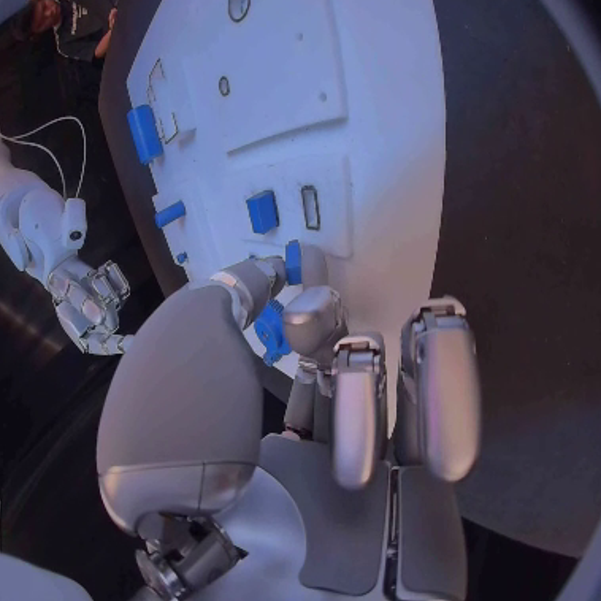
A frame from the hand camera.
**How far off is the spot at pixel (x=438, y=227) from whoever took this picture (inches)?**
4.1 inches

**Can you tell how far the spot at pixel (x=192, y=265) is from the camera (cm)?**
29.9 centimeters

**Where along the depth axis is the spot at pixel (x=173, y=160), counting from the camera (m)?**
0.224 meters

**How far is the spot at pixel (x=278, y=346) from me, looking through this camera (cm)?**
22.6 centimeters

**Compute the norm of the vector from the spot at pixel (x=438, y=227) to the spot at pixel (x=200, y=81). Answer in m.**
0.205 meters

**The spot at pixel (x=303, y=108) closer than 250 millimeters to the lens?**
yes

